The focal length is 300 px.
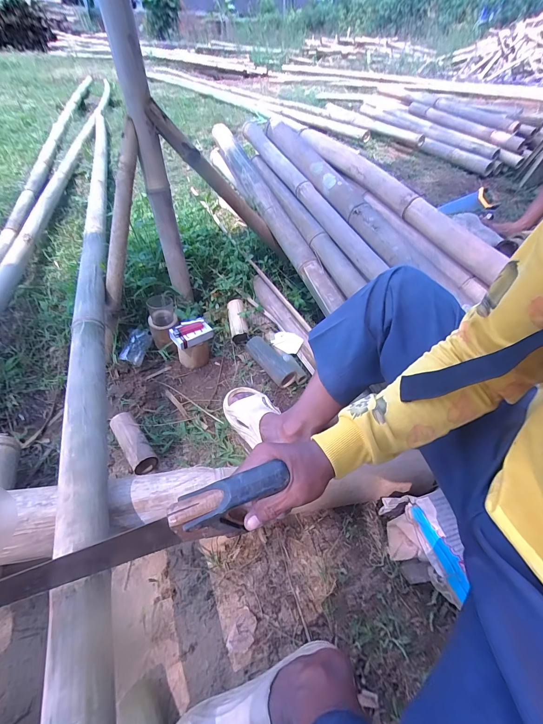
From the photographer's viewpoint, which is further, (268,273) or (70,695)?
(268,273)

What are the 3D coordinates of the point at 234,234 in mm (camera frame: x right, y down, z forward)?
(-146, -497, 1169)

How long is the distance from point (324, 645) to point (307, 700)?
4.90 inches

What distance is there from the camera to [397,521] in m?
0.48

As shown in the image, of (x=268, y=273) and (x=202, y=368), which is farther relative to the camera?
(x=268, y=273)

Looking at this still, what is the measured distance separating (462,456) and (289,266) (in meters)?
0.81

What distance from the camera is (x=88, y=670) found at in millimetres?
272

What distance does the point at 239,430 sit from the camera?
2.303 feet

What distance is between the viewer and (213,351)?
903 mm

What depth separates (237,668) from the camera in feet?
1.46

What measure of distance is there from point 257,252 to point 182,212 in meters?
0.47

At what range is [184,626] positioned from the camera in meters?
0.47

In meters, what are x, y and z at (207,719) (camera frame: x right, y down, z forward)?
(-0.079, 0.440, 0.369)

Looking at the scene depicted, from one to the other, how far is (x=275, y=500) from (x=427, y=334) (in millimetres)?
336

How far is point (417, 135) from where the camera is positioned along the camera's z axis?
180.3cm

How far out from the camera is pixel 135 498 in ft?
1.45

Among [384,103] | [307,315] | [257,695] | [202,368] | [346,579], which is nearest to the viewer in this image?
[257,695]

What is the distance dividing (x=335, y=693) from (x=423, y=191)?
1908 millimetres

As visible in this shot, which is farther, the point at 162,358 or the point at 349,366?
the point at 162,358

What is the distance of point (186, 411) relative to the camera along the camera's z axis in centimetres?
76.1

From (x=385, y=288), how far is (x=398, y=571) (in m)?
0.51

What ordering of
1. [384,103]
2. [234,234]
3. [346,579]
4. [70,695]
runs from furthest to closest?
1. [384,103]
2. [234,234]
3. [346,579]
4. [70,695]

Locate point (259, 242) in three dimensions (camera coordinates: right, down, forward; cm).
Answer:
(-4.2, -40.9, 102.1)
